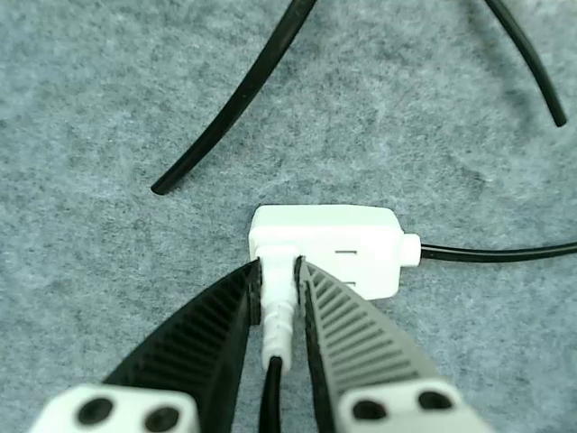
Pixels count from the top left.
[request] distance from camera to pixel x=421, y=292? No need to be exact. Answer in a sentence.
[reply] I'd estimate 16 cm.
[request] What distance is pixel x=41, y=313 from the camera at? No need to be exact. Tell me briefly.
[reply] Around 17 cm.
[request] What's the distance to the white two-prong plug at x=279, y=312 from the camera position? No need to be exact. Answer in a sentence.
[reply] The camera is 12 cm from the white two-prong plug at x=279, y=312.
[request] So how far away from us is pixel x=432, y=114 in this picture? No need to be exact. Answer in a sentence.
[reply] That's 13 cm.
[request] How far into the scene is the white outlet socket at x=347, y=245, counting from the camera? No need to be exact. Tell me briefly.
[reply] 13 cm, roughly.
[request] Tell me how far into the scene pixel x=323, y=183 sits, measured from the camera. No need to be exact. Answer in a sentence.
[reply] The depth is 14 cm.
